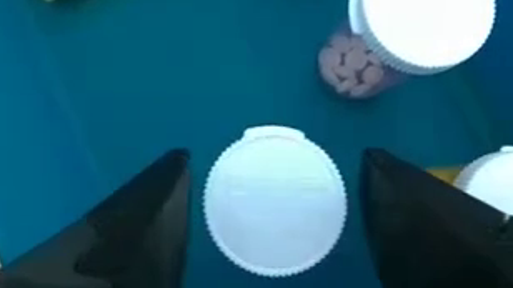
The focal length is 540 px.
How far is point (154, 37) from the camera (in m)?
0.168
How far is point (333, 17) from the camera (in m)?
0.168
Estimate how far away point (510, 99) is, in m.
0.136
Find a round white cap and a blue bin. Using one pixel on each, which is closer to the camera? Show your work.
Round white cap: pixel (273, 187), depth: about 9.6 cm
Blue bin: pixel (125, 72), depth: about 16.5 cm
Comparison: 9.6 < 16.5
Closer: round white cap
